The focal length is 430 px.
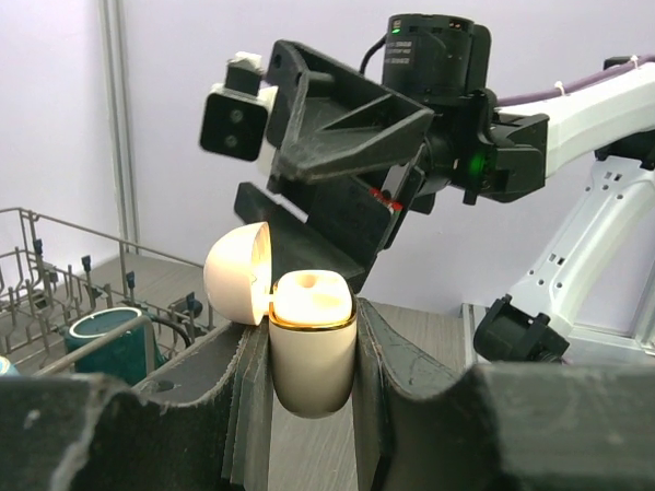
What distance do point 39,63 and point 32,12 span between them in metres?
0.073

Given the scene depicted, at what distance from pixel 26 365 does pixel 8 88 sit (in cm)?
42.4

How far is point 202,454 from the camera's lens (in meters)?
0.054

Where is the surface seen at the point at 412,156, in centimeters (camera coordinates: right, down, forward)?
(3.9, -4.1, 20.0)

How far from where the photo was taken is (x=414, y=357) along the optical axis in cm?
8.9

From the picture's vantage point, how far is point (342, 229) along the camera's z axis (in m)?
0.242

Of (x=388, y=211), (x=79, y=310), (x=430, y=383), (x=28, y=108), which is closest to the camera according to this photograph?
(x=430, y=383)

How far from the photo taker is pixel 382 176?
233mm

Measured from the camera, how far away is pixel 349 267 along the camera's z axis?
232mm

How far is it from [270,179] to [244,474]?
222 millimetres

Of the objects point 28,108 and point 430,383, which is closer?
point 430,383

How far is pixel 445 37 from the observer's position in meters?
0.266

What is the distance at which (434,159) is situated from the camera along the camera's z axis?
0.951 ft

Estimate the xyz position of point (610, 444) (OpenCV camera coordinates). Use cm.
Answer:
(2.0, 1.4, 3.1)

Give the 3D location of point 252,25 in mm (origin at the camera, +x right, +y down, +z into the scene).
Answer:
(-129, -376, 734)

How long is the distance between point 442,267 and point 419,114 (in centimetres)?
63.9

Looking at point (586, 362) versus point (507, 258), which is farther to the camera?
point (507, 258)

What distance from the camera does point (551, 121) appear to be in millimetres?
340

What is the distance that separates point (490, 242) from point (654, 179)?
337 millimetres

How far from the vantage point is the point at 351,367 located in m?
0.106

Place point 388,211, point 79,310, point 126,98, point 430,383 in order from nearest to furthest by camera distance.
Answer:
point 430,383 → point 388,211 → point 79,310 → point 126,98

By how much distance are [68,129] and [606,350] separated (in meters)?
0.996

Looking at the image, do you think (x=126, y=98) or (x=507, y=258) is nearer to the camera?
(x=507, y=258)
